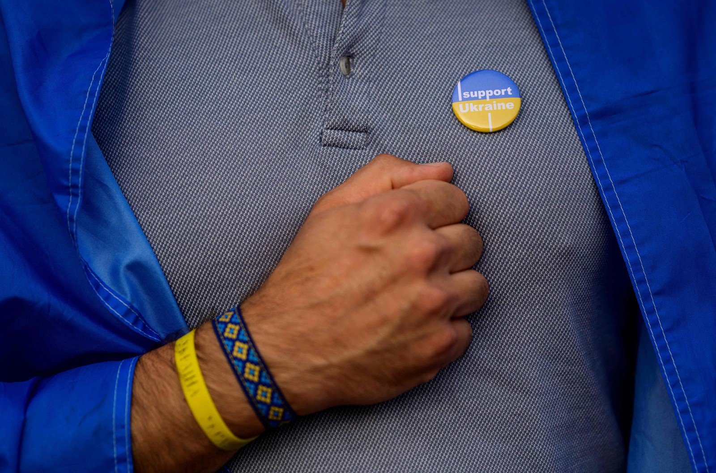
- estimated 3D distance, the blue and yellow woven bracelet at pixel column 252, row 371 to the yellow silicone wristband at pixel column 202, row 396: 3cm
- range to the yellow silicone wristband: 37cm
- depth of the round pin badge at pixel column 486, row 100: 42cm
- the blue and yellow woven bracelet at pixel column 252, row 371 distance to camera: 37cm
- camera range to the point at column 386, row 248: 37cm
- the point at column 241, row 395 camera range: 37cm
